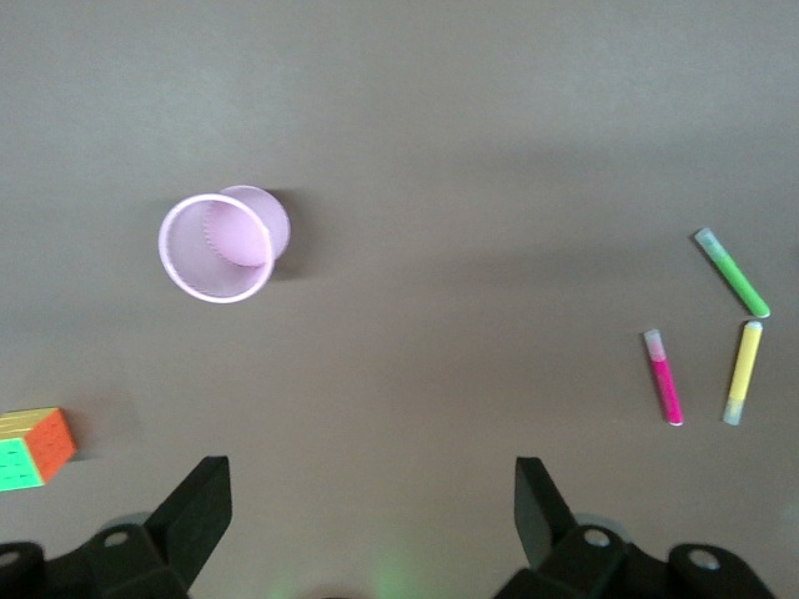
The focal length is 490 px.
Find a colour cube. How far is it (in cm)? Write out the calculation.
Position in the image: (34, 448)
Edge pixels: (38, 409), (38, 486)
Span in pixels = 486 - 409 = 77 px
Real span ≈ 8.0 cm
Depth = focal length × real span / span in pixels = 490 × 8.0 / 77 = 50.9 cm
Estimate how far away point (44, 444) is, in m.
0.505
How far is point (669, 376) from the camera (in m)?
0.553
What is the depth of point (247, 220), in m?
0.463
